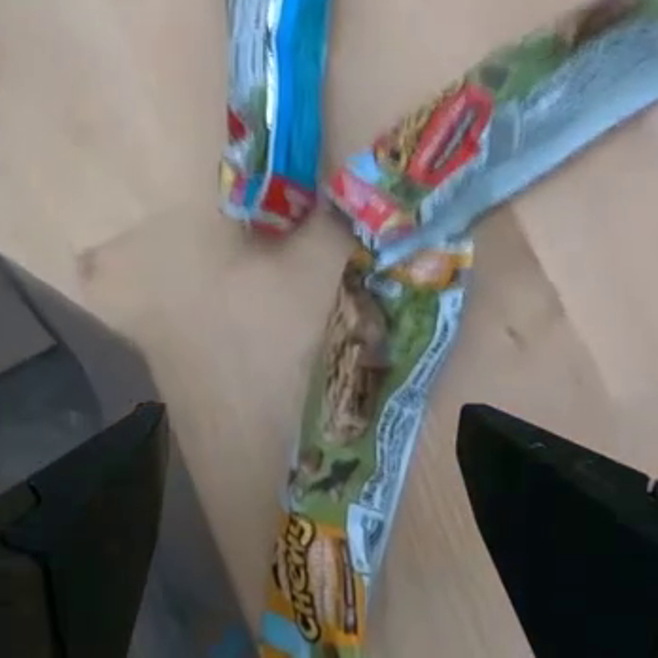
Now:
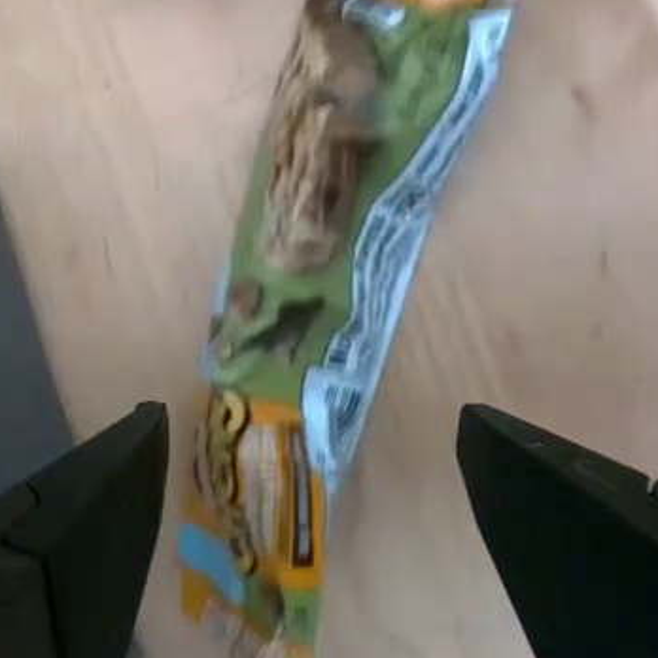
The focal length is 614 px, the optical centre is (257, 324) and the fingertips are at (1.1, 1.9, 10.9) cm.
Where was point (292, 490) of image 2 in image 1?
[342, 582]
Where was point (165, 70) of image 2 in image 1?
[253, 306]
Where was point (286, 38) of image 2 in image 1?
[331, 291]
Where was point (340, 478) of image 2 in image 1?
[372, 577]
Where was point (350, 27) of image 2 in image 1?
[370, 296]
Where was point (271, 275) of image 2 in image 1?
[327, 445]
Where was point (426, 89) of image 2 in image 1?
[416, 335]
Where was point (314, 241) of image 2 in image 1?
[353, 425]
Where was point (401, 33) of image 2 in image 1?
[400, 300]
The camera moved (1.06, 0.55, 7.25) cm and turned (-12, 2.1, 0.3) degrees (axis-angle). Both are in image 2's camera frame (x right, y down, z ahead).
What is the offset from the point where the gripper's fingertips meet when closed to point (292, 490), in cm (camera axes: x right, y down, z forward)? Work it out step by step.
Same point in image 1: (342, 582)
Lens distortion: small
Without the rotation = (342, 582) rotated by (12, -2.1, -0.3) degrees = (316, 440)
Parallax in y = 440 − 490 = -50 px
Pixels from centre = 440 − 324 = 116 px
Depth = (focal length × move down − pixels from centre × move ahead) / parallax = (614 × 0.55 − 116 × 7.25) / (-50) = (337.7 − 841) / (-50) = -503.3 / (-50) = 10.1 cm
Right of the camera = (x − centre x) × depth / focal length = (292 − 257) × 10.1 / 614 = 0.6 cm
Down from the camera = (y − centre y) × depth / focal length = (490 − 324) × 10.1 / 614 = 2.7 cm
From the fingertips = (right, down, depth) − fingertips = (0.6, 2.7, 10.1) − (1.1, 1.9, 10.9) = (-0.5, 0.8, -0.8) cm
Would closing now pinch that exact spot? yes
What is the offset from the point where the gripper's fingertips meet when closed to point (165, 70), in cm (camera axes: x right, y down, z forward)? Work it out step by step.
Same point in image 1: (253, 306)
Lens distortion: small
Without the rotation = (253, 306) rotated by (12, -2.1, -0.3) degrees = (230, 175)
Parallax in y = 175 − 70 = 105 px
Pixels from centre = 175 − 324 = -149 px
Depth = (focal length × move down − pixels from centre × move ahead) / parallax = (614 × 0.55 − (-149) × 7.25) / 105 = (337.7 − (-1080.25)) / 105 = 1417.95 / 105 = 13.5 cm
Right of the camera = (x − centre x) × depth / focal length = (165 − 257) × 13.5 / 614 = -2.0 cm
Down from the camera = (y − centre y) × depth / focal length = (70 − 324) × 13.5 / 614 = -5.6 cm
From the fingertips = (right, down, depth) − fingertips = (-2.0, -5.6, 13.5) − (1.1, 1.9, 10.9) = (-3.1, -7.5, 2.6) cm
Would closing now pinch that exact spot? no
